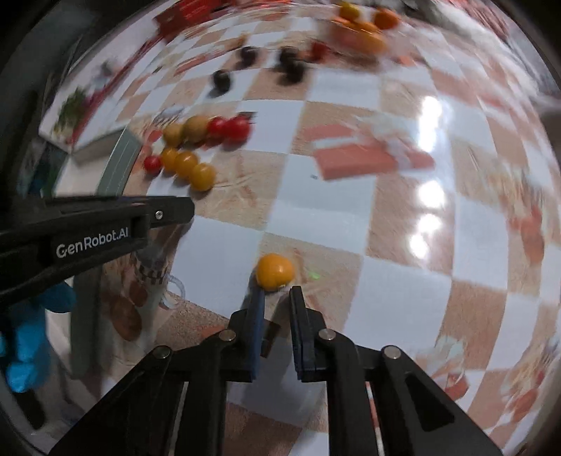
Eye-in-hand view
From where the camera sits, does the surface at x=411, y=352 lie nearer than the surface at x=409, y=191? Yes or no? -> yes
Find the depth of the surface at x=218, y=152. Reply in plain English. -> Roughly 6.8 inches from the viewpoint.
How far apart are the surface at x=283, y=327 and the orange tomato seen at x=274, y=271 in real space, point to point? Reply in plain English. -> approx 1.4 inches
